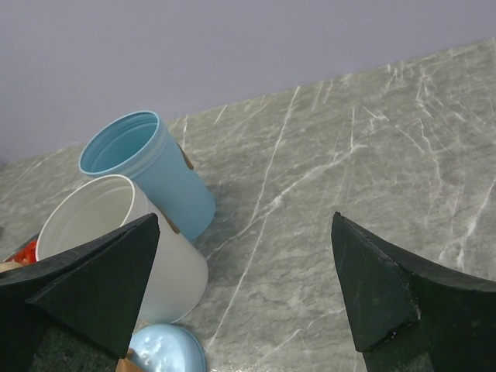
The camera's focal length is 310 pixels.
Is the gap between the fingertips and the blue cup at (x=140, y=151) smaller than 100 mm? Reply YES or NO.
NO
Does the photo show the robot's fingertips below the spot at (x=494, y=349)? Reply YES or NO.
NO
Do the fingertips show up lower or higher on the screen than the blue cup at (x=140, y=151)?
lower
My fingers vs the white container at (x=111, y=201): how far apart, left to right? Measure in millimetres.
left by 153 mm
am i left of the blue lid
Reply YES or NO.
NO
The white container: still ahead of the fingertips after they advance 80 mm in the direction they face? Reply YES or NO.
YES
